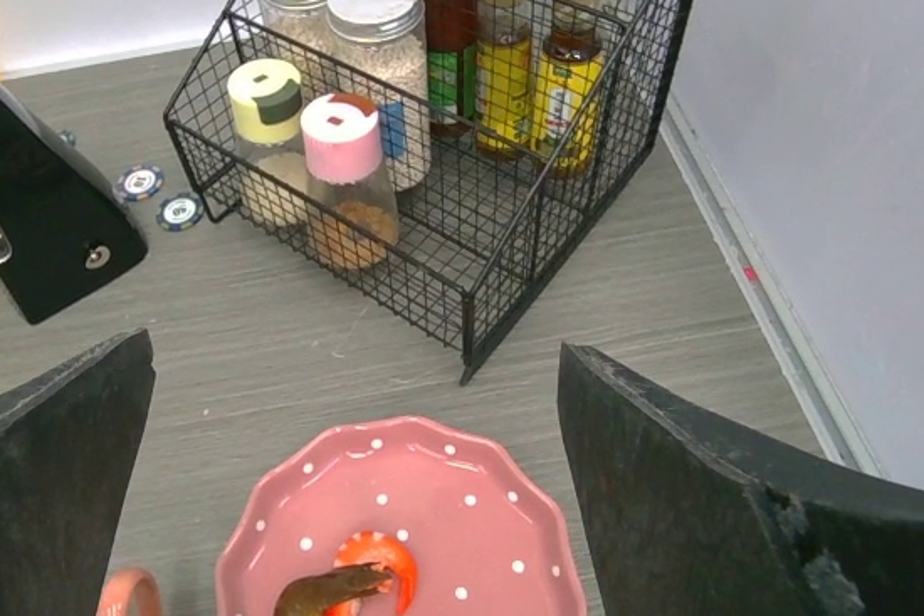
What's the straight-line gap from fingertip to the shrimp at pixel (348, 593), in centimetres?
27 cm
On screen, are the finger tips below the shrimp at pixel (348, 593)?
no
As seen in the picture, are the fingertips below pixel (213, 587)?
no
